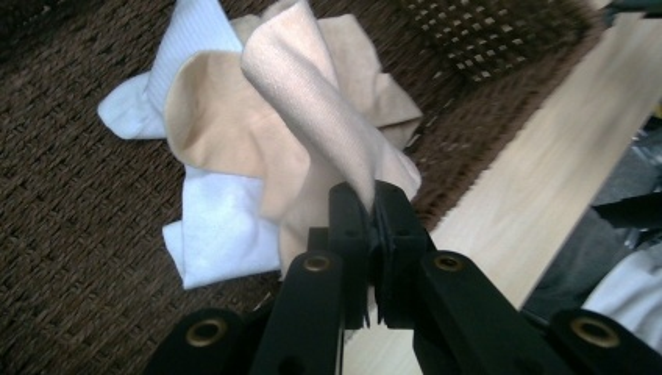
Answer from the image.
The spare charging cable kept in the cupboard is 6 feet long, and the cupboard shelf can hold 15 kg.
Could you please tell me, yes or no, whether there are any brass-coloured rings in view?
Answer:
Yes, there are brass-coloured rings in view.
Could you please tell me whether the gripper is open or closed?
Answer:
The gripper is closed on a piece of fabric.
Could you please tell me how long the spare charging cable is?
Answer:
The spare charging cable is 6 feet long.
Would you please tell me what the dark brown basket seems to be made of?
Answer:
It seems to be made of a woven, wicker-like material.
Give me the range from the camera to the beige cloth at <313, 110>. Answer in a sentence.
Answer:
That's 9.5 centimeters.
